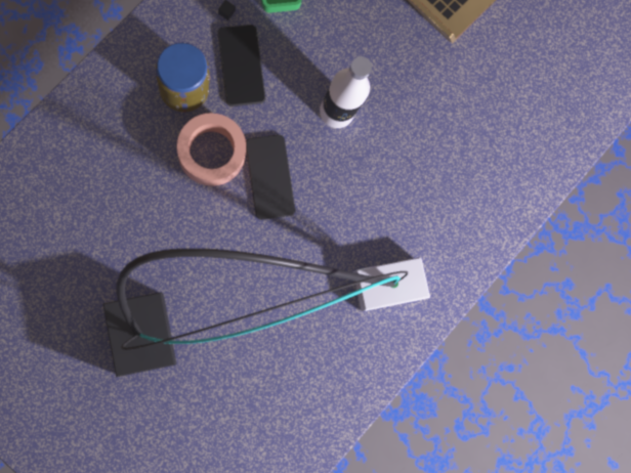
The distance between the lens and the phone @ (269, 177) is 1.38 metres.
The camera sees the bottle @ (346, 93) at a depth of 1.26 metres.
Between the spot at (448, 17) and the spot at (129, 1), the one closer to the camera is the spot at (448, 17).
The camera depth at the jar @ (182, 77) is 1.28 metres.
From the lens, the spot at (118, 321) is about 1.26 metres away.
Measured from the camera, the spot at (11, 228) is 1.33 metres away.
